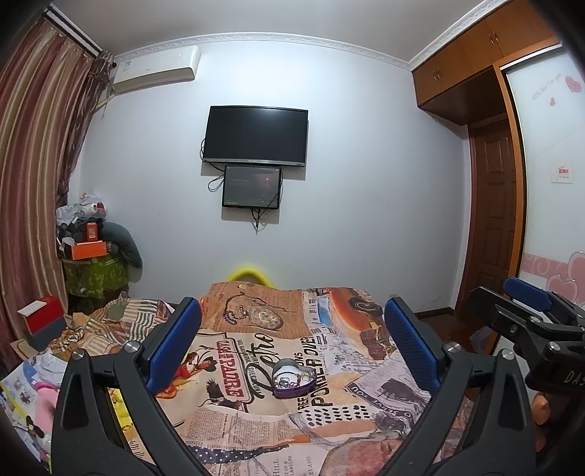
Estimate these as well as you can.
Prompt: From the camera's point of view, is pixel (161,297) more than 4 meters away? Return a boolean.
Response: False

Prompt: Tell me the distance from the viewpoint to pixel (348,285). I need it in m. Leave out the unit.
Response: 1.73

Prompt: How much distance lies between pixel (255,63) and pixel (348,285), point to point? I need it in m. Leave out the unit.
Response: 1.98

Prompt: What depth would a depth sensor at the camera report for pixel (212,390)? I need it in m. Leave out the unit.
Response: 0.37

